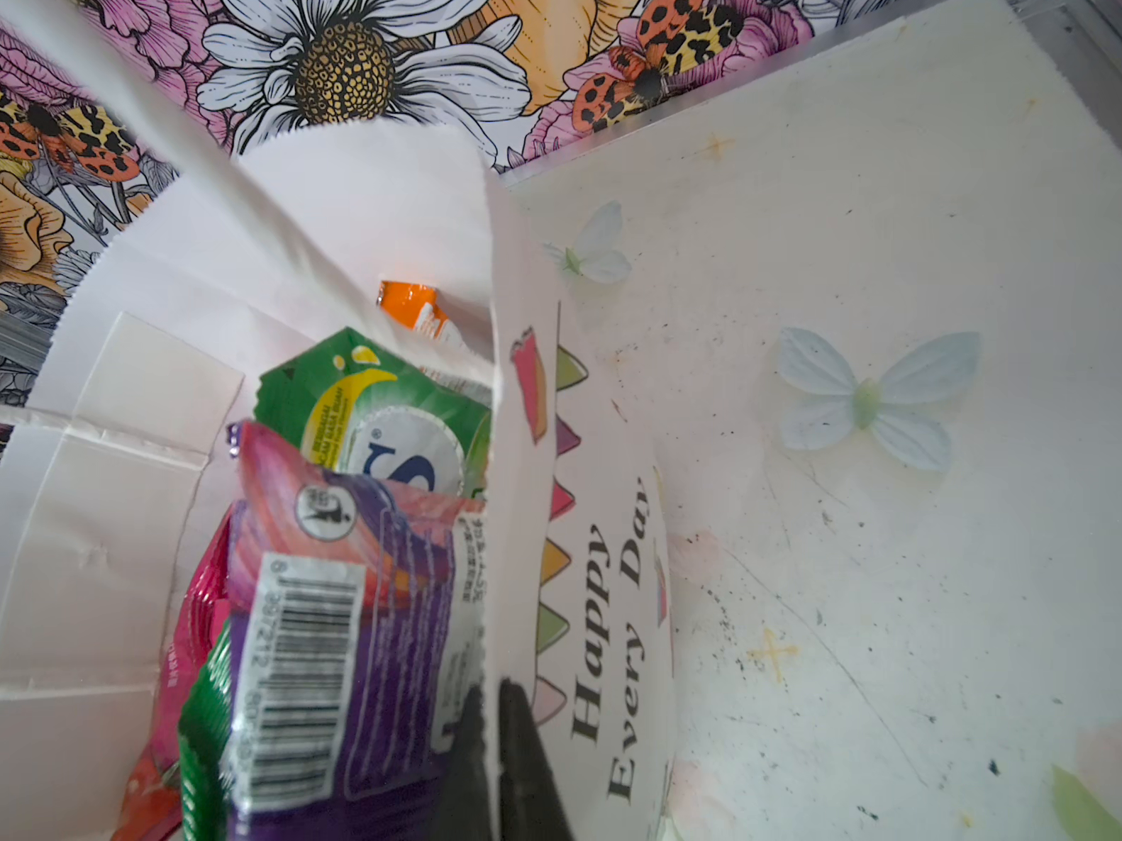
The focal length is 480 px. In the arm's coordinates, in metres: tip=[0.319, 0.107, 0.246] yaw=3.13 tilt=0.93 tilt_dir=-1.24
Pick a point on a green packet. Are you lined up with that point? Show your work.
Green packet: at (364, 413)
Spot straight below the gripper: (645, 669)
Offset right in the picture ~ -0.038 m
Offset up in the picture ~ 0.069 m
Picture right, in the arm's axes = (cos(yaw), sin(yaw)) = (cos(3.13), sin(3.13)) = (-1.000, 0.012)
Picture up, in the arm's axes = (-sin(yaw), cos(yaw)) = (-0.012, -1.000)
Move = offset right * picture right + offset up * picture up = -0.038 * (-1.000, 0.012) + 0.069 * (-0.012, -1.000) = (0.037, -0.069) m
Target = tip + move = (0.319, 0.107) + (0.037, -0.069) = (0.356, 0.038) m
Length of the move = sqrt(0.037**2 + (-0.069)**2) = 0.078 m
Lined up (within 0.02 m)? 0.078 >= 0.02, so no
